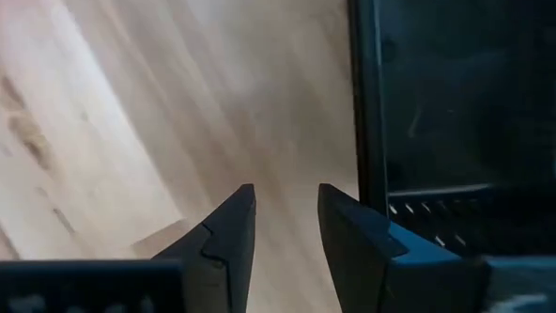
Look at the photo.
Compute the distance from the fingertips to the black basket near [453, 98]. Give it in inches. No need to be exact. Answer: approximately 4 inches
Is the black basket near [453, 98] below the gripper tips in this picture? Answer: no
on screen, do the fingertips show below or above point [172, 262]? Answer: above
